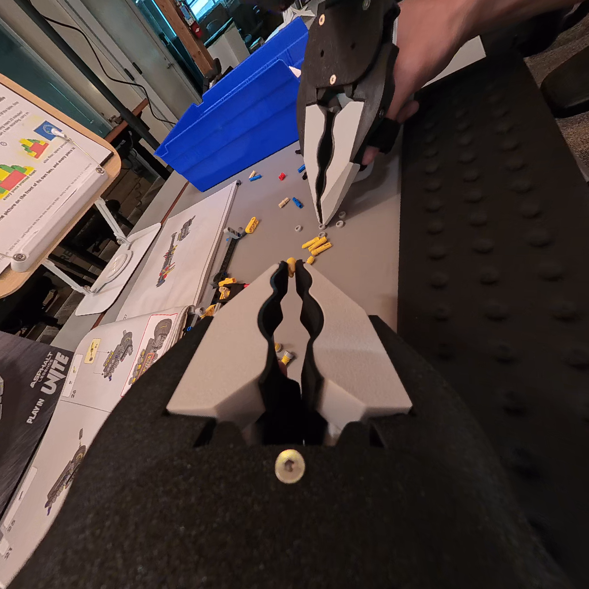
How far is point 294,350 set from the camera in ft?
0.655

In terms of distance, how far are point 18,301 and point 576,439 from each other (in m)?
2.119

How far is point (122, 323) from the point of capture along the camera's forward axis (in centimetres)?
33.4

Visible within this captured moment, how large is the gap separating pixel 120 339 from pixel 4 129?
15.26 inches

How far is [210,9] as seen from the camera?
447.1 cm

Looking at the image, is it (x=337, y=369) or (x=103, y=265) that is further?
(x=103, y=265)

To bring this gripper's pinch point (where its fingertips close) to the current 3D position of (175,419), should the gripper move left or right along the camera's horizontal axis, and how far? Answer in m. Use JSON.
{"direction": "left", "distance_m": 0.030}

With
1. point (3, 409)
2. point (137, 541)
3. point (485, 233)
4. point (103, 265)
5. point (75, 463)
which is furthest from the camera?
point (103, 265)

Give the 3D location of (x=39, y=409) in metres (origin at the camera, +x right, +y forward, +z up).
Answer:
(-0.343, 0.332, -0.154)

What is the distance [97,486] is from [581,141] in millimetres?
1508

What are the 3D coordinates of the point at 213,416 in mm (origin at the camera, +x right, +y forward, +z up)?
(-20, 63, -31)

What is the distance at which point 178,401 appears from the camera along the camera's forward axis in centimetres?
6.6

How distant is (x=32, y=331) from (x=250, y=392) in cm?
284.3

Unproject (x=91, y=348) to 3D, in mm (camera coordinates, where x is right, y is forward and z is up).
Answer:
(-275, 334, -73)

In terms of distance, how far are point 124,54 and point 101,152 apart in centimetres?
532.6

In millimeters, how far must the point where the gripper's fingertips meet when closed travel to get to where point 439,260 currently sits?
91

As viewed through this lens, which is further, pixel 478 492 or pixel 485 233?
pixel 485 233

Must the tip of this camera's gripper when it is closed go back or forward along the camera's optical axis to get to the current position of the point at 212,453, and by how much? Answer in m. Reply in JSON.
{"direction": "back", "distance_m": 0.101}

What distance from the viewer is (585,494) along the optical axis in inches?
3.30

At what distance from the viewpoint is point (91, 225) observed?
2.062 meters

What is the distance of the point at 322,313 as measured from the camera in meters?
0.098

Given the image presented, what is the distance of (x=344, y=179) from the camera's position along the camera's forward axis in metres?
0.216

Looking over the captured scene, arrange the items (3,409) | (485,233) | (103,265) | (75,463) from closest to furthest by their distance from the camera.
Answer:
(485,233)
(75,463)
(3,409)
(103,265)

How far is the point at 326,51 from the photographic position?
192 mm

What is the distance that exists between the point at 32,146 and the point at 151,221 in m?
0.226

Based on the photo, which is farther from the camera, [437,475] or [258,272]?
[258,272]

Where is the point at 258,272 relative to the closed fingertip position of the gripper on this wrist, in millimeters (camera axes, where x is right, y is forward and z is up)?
(-41, 126, 10)
